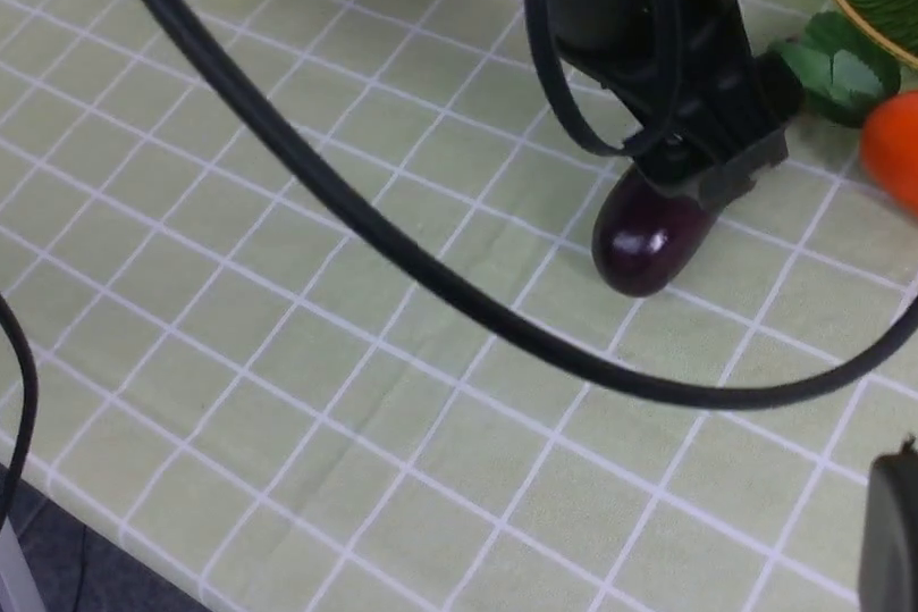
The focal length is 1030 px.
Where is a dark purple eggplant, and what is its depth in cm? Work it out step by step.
Position in the image: (653, 226)
Edges: (598, 213), (686, 264)
Apparent size = √((686 − 598)² + (264 − 213)²) = 102 px
Real size ≈ 4.1 cm
Distance from the camera = focal length × real size ÷ apparent size = 1030 × 4.1 ÷ 102 = 41.4 cm
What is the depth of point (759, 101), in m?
0.321
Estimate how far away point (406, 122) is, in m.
0.519
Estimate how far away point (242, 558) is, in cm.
41.9
